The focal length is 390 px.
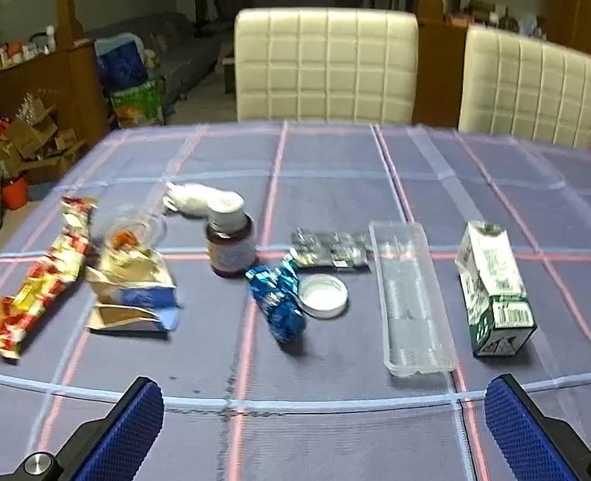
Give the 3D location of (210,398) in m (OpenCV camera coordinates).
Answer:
(-0.061, 0.110, 0.256)

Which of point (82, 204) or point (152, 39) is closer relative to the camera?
point (82, 204)

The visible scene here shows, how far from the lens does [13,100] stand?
6.442 feet

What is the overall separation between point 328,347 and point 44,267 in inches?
11.52

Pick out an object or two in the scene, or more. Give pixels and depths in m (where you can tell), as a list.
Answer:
- white lid (323, 297): 0.330 m
- clear plastic tray (411, 300)
- green milk carton (493, 290): 0.264 m
- brown pill bottle (231, 239): 0.335 m
- blue foil wrapper (277, 303): 0.289 m

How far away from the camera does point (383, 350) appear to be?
287 millimetres

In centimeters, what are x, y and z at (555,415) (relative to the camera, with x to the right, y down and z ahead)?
(19.3, 12.7, 22.3)

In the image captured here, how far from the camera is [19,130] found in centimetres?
186.7

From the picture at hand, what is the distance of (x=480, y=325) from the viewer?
27.5 centimetres

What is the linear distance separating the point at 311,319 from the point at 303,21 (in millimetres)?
696

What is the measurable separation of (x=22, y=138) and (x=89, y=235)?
2193 millimetres

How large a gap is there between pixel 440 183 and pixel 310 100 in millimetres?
437

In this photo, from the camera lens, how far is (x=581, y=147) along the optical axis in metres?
0.78

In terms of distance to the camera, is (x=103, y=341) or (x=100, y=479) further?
(x=103, y=341)

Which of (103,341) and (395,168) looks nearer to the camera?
(103,341)

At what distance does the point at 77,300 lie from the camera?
33.8 cm

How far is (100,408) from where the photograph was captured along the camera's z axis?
245mm

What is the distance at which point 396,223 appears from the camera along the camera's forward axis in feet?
1.38
